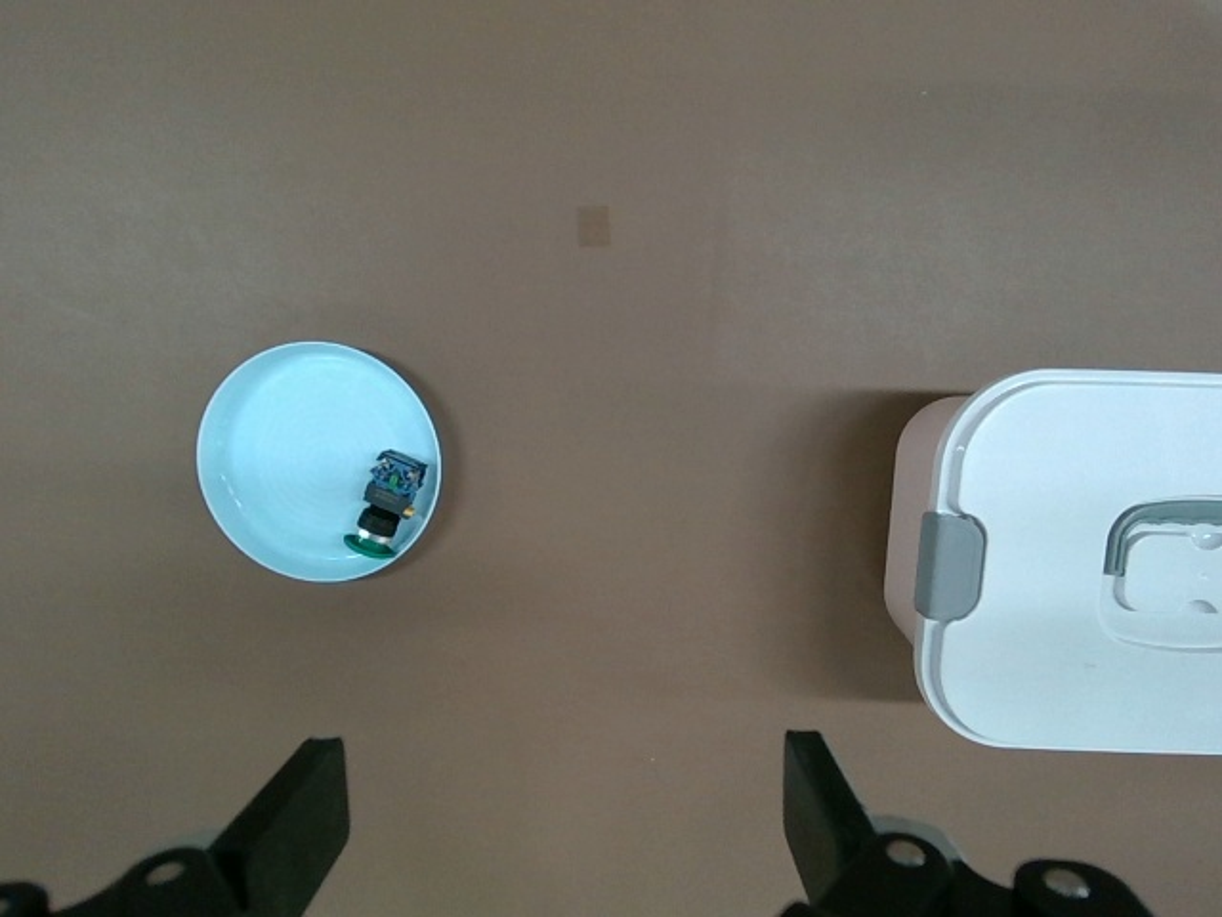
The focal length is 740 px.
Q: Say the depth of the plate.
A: 57 cm
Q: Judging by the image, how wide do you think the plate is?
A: 18 cm
